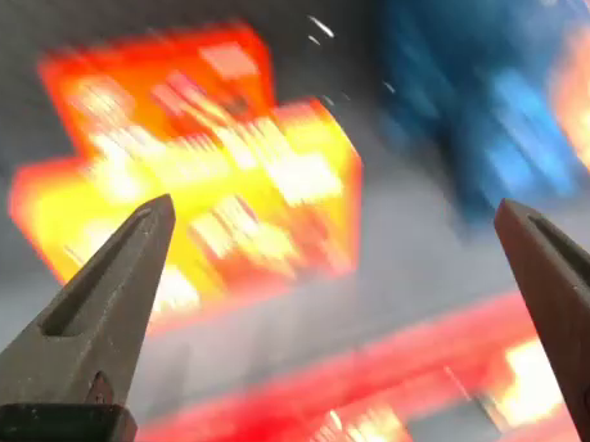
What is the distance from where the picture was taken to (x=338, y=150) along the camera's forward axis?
246 millimetres

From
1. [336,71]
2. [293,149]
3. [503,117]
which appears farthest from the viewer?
[336,71]

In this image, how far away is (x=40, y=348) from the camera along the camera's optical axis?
7.2 centimetres

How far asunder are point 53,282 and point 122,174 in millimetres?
134

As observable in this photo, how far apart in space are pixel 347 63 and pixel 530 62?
0.234 m

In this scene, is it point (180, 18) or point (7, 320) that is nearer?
point (7, 320)

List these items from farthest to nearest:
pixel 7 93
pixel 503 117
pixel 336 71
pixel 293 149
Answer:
pixel 336 71 > pixel 7 93 > pixel 503 117 > pixel 293 149

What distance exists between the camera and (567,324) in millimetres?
89

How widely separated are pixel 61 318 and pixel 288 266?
214 millimetres

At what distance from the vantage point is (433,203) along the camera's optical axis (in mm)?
339

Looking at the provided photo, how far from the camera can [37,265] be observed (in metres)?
0.316

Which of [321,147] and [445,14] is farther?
[445,14]

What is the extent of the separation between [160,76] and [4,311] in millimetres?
224

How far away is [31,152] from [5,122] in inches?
1.33

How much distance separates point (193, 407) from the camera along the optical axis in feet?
0.769

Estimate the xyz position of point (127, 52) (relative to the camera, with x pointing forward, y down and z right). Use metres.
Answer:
(0.375, -0.149, -0.147)

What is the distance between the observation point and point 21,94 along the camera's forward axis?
0.385 m

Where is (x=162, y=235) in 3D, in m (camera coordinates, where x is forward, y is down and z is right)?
(0.116, 0.004, -0.036)

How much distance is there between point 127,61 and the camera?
368mm

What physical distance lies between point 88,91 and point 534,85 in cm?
35.3

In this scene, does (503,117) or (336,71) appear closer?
(503,117)

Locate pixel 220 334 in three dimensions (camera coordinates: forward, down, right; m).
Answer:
(0.265, 0.072, -0.047)

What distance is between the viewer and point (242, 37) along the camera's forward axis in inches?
15.85
